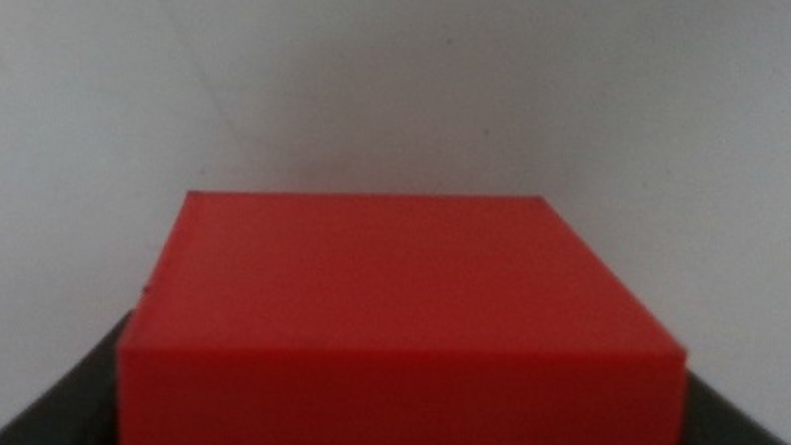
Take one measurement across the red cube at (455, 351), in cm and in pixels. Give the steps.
Actual span ≈ 5.4 cm
Endpoints: (119, 351), (683, 351)
Apparent span = 683 − 119 = 564 px
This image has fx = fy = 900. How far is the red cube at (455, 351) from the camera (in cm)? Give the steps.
Distance from the camera = focal length × actual span ÷ apparent span = 900 × 5.4 ÷ 564 = 8.6 cm
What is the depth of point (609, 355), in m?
0.087
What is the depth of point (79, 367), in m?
0.100
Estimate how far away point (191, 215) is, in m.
0.128
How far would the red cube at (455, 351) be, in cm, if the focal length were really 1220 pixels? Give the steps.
Distance from the camera = focal length × actual span ÷ apparent span = 1220 × 5.4 ÷ 564 = 11.7 cm
